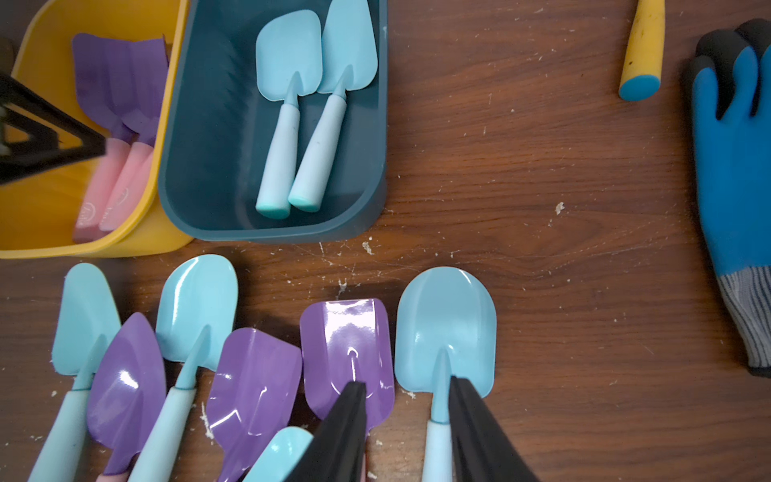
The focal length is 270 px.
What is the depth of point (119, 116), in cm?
28.8
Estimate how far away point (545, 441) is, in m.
0.19
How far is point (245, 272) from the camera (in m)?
0.25
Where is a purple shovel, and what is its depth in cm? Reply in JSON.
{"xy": [127, 397], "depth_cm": 22.6}
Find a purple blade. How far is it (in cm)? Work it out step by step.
Location: (343, 328)
Endpoints: (304, 370), (391, 363)
Size in the image = √((391 - 304)² + (370 - 363)²) = 87 px
True size ≈ 6.6 cm
Distance = focal length × true size / size in the image = 270 × 6.6 / 87 = 20.5 cm
